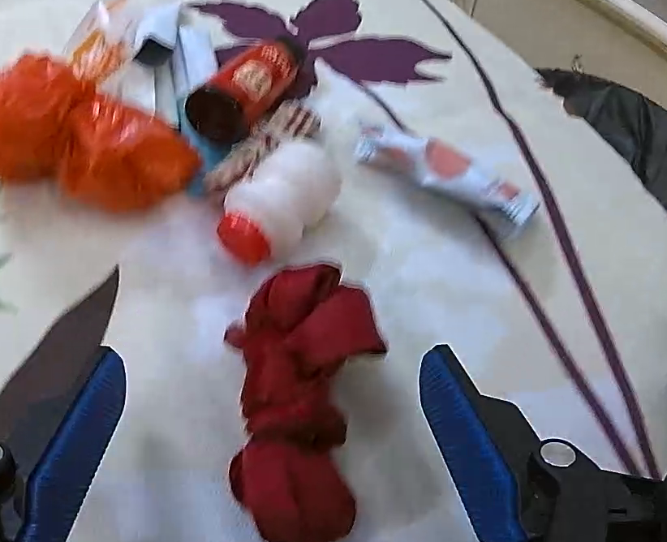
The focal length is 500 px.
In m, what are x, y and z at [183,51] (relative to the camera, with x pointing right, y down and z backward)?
(-0.063, -0.094, -0.193)

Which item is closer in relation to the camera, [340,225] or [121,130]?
[121,130]

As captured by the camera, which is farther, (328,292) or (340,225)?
(340,225)

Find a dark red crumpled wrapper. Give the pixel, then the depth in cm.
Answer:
(298,419), 10.5 cm

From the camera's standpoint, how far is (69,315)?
13.5 cm

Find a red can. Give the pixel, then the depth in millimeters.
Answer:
(245, 90), 161 millimeters

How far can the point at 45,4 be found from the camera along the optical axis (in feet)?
0.79

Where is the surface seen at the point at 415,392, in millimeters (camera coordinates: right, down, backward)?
(23, 33, -134)

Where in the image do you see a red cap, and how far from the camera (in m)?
(244, 238), 0.140 m

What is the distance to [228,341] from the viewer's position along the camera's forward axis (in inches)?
5.09

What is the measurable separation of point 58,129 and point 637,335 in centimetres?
20.4

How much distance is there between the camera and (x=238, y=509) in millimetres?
111

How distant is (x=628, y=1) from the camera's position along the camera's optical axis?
0.64m

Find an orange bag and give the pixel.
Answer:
(79, 135)

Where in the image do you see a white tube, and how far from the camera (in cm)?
(444, 175), 16.1 cm

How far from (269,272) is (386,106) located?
0.310ft

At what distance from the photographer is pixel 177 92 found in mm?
181

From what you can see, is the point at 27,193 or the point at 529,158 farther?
the point at 529,158

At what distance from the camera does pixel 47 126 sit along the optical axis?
0.13m

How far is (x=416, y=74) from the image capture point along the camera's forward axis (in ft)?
0.70

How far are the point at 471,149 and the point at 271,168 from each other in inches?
3.44

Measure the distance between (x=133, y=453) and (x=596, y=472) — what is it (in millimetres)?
105
